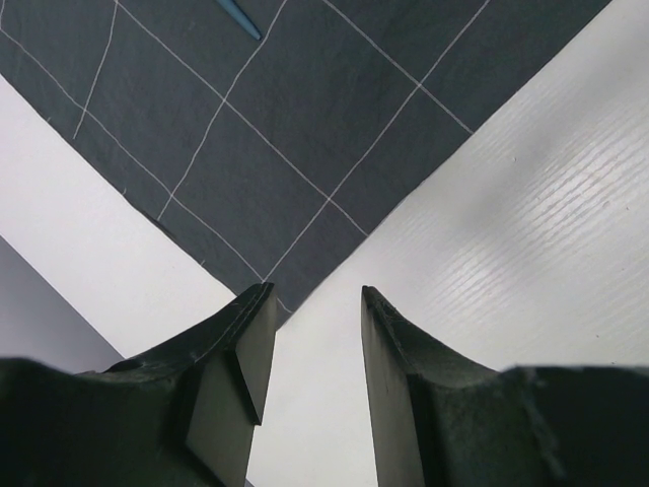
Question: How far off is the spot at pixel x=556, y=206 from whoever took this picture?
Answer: Approximately 8.6 inches.

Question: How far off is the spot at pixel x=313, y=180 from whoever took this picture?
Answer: Approximately 10.3 inches.

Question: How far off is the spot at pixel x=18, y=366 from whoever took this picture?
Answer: Approximately 1.3 inches.

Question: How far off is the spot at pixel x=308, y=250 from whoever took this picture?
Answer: Approximately 11.0 inches.

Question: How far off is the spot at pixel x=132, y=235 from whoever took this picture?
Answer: Approximately 13.3 inches.

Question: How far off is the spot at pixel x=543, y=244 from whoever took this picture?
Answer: Approximately 9.0 inches.

